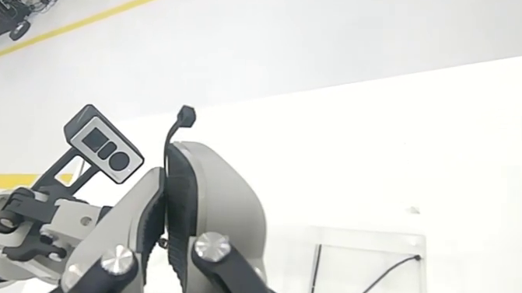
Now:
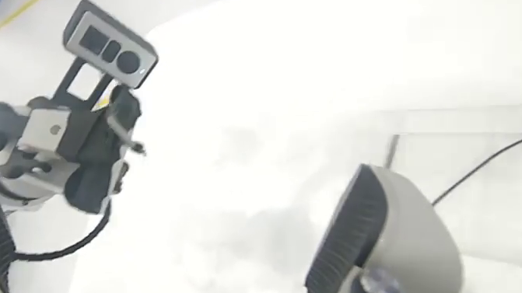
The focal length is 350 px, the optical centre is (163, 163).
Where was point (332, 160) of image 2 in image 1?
[271, 263]
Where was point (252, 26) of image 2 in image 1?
[202, 138]
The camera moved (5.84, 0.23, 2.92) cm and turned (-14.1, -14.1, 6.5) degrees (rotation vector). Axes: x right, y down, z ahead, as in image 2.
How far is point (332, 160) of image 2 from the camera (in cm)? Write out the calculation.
Match in image 1: (271, 263)
Lens distortion: small
With the camera's turn undone = (271, 263) rotated by (14.1, 14.1, -6.5) degrees = (376, 161)
Disparity in x = 376 - 332 = 44 px
Pixels from centre = 376 - 163 = 213 px
Depth = (focal length × move right - pixels from centre × move ahead) / disparity = (350 × 5.84 - 213 × 2.92) / 44 = (2044 - 621.96) / 44 = 1422.04 / 44 = 32.3 cm
